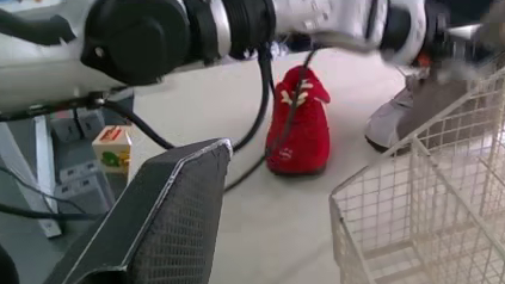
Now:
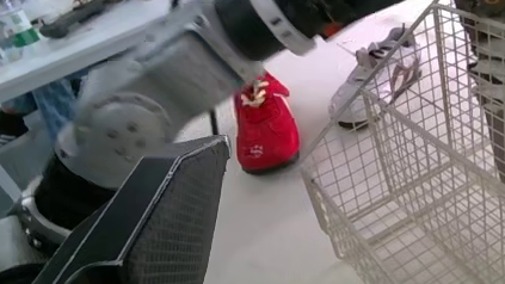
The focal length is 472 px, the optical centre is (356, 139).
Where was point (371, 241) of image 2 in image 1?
[380, 282]
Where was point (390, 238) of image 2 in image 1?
[399, 282]
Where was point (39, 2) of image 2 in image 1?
out of view
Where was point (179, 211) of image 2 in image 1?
on the gripper
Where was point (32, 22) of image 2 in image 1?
out of view
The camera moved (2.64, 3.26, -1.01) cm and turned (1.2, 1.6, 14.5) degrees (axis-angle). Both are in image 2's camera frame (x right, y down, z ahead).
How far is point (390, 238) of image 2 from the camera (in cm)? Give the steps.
Same point in image 1: (399, 282)
Lens distortion: small
Without the rotation = (399, 282) rotated by (-1.2, -1.6, -14.5) degrees = (422, 279)
Disparity in y = 279 - 238 = 41 px
Pixels from centre = 279 - 139 = 140 px
Depth = (focal length × move down - pixels from centre × move ahead) / disparity = (472 × 3.26 - 140 × (-1.01)) / 41 = (1538.72 - (-141.4)) / 41 = 1680.12 / 41 = 41.0 cm
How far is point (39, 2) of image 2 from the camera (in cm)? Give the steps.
Same point in image 1: out of view, so can't triangulate
Estimated depth ≈ 145.9 cm
